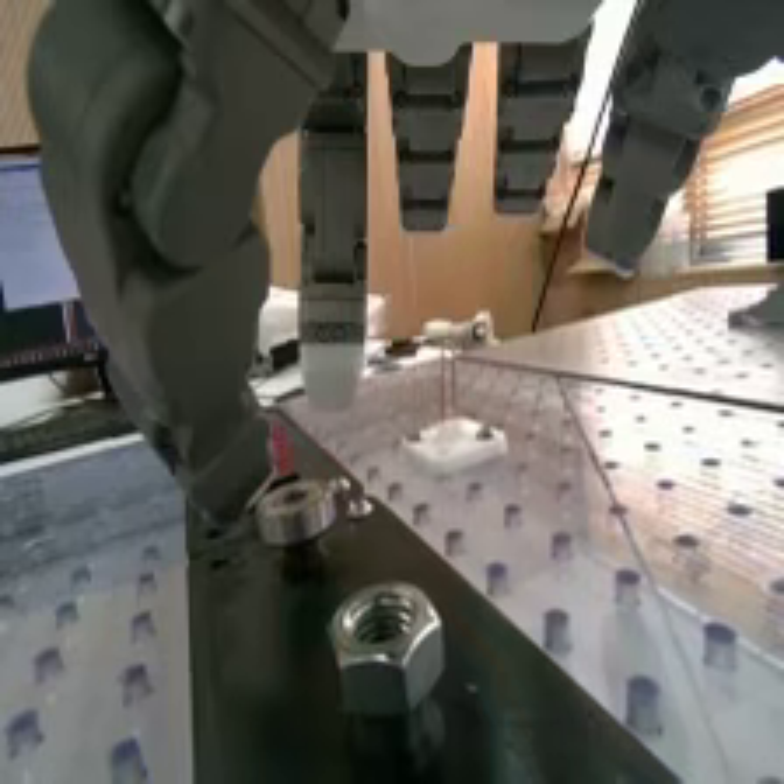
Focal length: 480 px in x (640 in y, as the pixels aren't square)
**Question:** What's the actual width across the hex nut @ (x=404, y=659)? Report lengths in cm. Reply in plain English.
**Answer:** Measured across, the hex nut @ (x=404, y=659) comes to 1.8 cm.

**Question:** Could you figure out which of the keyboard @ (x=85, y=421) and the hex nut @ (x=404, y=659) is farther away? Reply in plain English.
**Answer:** Of the pair the keyboard @ (x=85, y=421) and the hex nut @ (x=404, y=659), the one farther out is the keyboard.

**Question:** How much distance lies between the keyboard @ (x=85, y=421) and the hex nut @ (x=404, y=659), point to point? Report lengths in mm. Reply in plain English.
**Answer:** The vector from the keyboard @ (x=85, y=421) to the hex nut @ (x=404, y=659) has a length of 910 mm.

